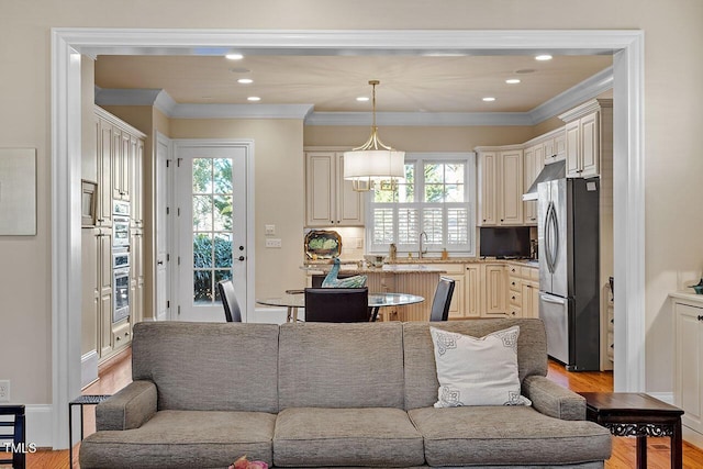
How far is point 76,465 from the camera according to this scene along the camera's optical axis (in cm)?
368

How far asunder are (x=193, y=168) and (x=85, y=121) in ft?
11.2

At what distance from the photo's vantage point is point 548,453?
2.83m

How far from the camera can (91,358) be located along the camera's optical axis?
5.67m

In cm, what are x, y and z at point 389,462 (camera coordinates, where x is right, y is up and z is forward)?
(15, -90, 281)

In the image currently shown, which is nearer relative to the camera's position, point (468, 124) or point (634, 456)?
point (634, 456)

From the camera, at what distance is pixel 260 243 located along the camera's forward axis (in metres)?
8.48

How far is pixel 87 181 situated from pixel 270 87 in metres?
2.78

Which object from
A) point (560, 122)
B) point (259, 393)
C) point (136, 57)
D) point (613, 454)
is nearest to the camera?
point (259, 393)

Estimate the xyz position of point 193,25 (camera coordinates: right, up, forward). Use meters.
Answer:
(-0.91, 1.20, 4.09)

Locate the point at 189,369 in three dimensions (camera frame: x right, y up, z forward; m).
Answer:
(-0.76, -0.63, 3.32)

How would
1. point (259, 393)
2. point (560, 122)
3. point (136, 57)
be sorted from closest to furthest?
point (259, 393) → point (136, 57) → point (560, 122)

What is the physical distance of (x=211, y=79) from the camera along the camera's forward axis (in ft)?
22.8

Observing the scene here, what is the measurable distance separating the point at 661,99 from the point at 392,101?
14.3ft

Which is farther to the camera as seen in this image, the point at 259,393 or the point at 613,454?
the point at 613,454

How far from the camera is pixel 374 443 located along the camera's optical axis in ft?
9.23

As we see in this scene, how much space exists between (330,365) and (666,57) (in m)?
2.70

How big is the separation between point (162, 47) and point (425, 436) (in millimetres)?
2658

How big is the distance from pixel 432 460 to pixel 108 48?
2.91m

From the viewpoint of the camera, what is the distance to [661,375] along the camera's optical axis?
13.8ft

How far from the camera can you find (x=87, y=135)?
512 cm

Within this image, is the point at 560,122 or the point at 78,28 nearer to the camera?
the point at 78,28

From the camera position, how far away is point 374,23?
13.6 feet
